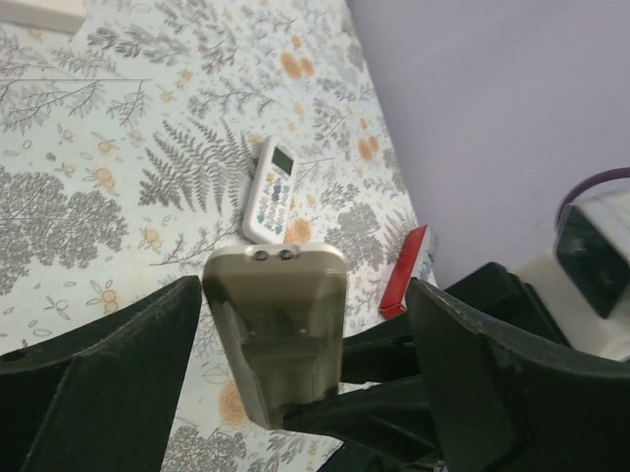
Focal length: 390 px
1. Which is farther out, the spot at pixel (306,313) or the spot at pixel (289,83)?
the spot at pixel (289,83)
2. Which is farther out, the spot at pixel (175,434) or the spot at pixel (479,129)?
the spot at pixel (479,129)
3. Which is farther out, the spot at pixel (278,105) or the spot at pixel (35,43)?
the spot at pixel (278,105)
